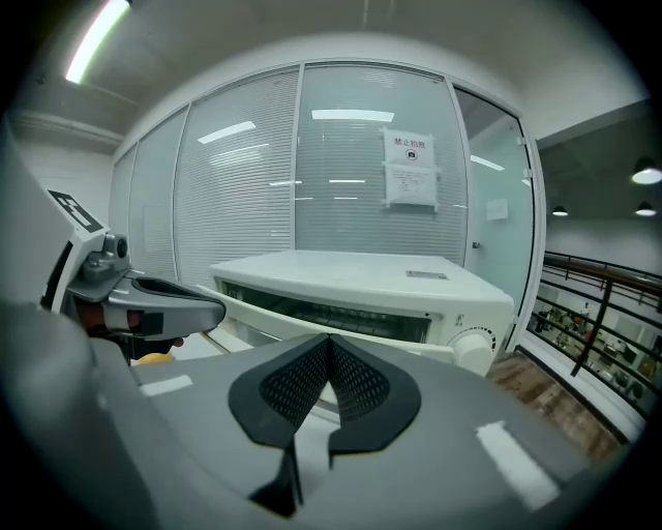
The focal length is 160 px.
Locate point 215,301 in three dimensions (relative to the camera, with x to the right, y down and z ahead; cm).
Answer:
(-11.2, 4.0, 12.7)

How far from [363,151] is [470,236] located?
32.34 inches

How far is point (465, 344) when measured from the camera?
100mm

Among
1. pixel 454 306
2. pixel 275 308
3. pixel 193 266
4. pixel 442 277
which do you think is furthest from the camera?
pixel 193 266

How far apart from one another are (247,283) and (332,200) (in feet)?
2.421

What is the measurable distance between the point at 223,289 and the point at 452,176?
1.188 m

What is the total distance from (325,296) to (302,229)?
29.93 inches

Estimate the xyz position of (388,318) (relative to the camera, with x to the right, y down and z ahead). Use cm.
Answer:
(14.9, 15.2, 37.8)

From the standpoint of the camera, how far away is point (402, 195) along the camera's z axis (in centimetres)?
78.3

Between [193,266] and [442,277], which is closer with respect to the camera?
[442,277]

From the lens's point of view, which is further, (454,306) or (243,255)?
(243,255)

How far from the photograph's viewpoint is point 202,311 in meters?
0.107

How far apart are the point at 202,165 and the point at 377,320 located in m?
1.434

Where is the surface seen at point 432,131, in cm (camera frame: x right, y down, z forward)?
(62.8, -79.3, 69.4)

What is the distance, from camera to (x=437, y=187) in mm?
756

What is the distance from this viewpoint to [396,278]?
164 millimetres

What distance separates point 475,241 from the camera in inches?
30.79

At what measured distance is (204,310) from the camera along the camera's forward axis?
0.358ft

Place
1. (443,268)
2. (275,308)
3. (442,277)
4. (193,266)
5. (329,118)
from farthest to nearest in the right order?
(193,266) → (329,118) → (275,308) → (443,268) → (442,277)

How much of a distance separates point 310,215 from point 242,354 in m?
0.843

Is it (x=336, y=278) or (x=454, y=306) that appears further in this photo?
(x=336, y=278)

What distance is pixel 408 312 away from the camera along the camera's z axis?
0.130 metres

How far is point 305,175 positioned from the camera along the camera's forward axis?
81.4 centimetres
